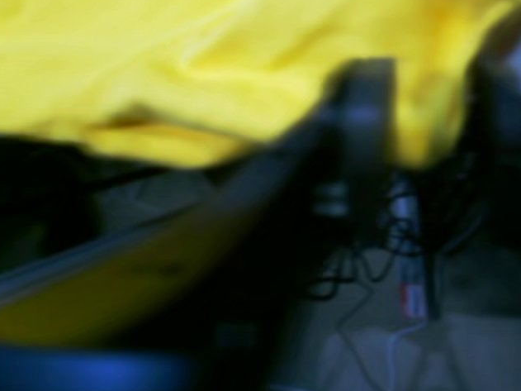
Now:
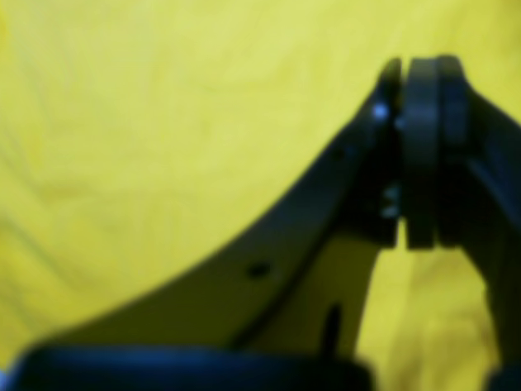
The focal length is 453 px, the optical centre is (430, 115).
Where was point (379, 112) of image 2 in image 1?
on the gripper
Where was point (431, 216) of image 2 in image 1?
on the gripper
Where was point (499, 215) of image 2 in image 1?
on the gripper
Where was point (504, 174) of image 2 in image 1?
on the gripper
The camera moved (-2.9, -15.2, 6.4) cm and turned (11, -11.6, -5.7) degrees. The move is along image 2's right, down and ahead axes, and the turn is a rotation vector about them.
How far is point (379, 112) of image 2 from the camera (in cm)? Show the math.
Same point in image 1: it moves with the camera, so can't triangulate
Depth by eye ≈ 9.3 cm
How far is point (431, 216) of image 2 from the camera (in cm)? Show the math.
Same point in image 1: it moves with the camera, so can't triangulate
Depth by eye ≈ 9.4 cm
